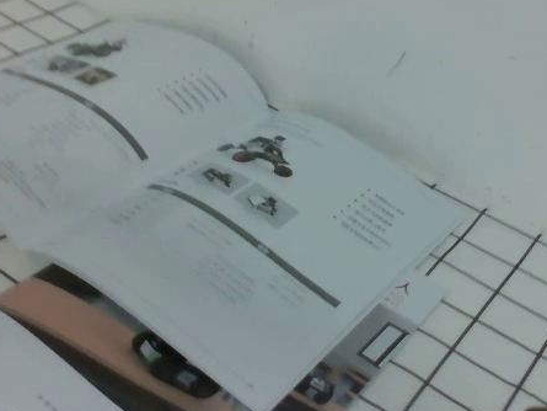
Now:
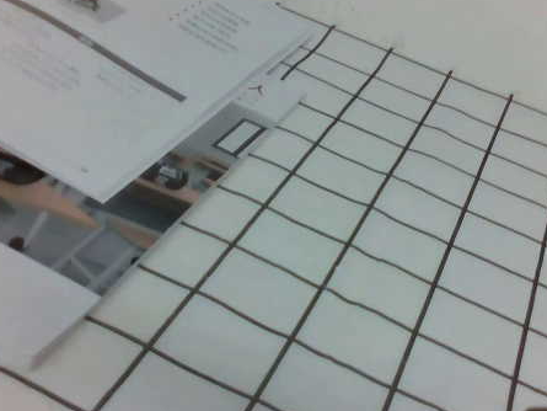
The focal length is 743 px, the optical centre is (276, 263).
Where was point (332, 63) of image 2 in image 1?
[478, 252]
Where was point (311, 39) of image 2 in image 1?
[461, 226]
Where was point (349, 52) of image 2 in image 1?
[496, 240]
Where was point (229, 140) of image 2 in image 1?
[373, 348]
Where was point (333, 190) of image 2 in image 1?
[463, 403]
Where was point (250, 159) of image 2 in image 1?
[389, 366]
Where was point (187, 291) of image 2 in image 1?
out of view
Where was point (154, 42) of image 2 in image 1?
[318, 244]
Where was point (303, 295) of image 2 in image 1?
out of view
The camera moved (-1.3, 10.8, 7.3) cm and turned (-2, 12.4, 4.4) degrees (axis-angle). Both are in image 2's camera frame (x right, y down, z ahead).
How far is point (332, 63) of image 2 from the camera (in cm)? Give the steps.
Same point in image 1: (478, 252)
Lens distortion: small
Corrected for the turn = (478, 252) rotated by (2, -12.4, -4.4) degrees = (310, 218)
Shift in y = 218 − 63 = 155 px
Pixels from centre = 218 − 263 = -45 px
Depth = (focal length × move down − pixels from centre × move ahead) ÷ shift = (743 × 10.8 − (-45) × 7.3) ÷ 155 = (8024.4 − (-328.5)) ÷ 155 = 8352.9 ÷ 155 = 53.9 cm
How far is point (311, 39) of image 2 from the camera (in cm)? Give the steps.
Same point in image 1: (461, 226)
Lens distortion: small
Corrected for the turn = (461, 226) rotated by (2, -12.4, -4.4) degrees = (293, 194)
Shift in y = 194 − 39 = 155 px
Pixels from centre = 194 − 263 = -69 px
Depth = (focal length × move down − pixels from centre × move ahead) ÷ shift = (743 × 10.8 − (-69) × 7.3) ÷ 155 = (8024.4 − (-503.7)) ÷ 155 = 8528.1 ÷ 155 = 55.0 cm
